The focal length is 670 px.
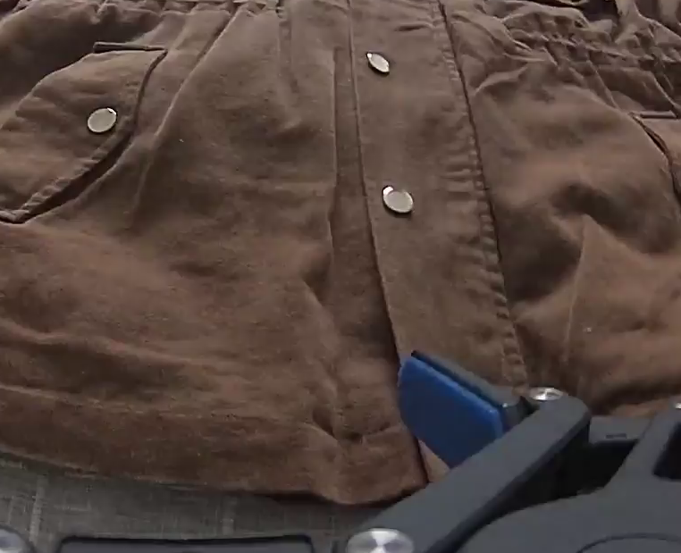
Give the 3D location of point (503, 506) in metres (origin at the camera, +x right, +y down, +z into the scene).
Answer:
(0.022, 0.029, 0.079)

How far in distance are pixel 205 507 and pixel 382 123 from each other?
0.215 metres

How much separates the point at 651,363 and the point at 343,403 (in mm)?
126

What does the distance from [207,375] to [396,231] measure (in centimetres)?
11.3

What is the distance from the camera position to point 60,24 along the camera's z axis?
356mm

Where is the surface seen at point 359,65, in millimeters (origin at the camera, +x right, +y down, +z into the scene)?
(14, -121, 375)

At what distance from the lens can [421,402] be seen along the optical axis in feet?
0.469

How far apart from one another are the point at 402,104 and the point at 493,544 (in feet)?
1.061

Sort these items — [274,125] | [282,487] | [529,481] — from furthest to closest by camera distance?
[274,125] > [282,487] > [529,481]

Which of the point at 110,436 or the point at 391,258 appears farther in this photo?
the point at 391,258

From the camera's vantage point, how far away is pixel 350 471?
232mm

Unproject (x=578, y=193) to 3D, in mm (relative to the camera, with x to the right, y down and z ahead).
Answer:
(125, -39, 327)

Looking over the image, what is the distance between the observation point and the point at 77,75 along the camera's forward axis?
1.059 ft

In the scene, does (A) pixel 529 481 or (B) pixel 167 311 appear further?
(B) pixel 167 311

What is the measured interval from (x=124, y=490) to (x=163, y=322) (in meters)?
0.069

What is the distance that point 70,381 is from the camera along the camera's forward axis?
0.750 ft

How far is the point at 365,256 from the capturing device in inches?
11.64

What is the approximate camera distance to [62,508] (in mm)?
218

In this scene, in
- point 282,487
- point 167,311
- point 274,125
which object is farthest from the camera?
point 274,125

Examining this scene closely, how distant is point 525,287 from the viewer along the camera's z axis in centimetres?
30.3

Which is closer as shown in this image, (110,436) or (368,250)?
(110,436)

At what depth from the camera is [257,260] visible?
0.928ft

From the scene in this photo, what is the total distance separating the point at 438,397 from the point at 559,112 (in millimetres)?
298
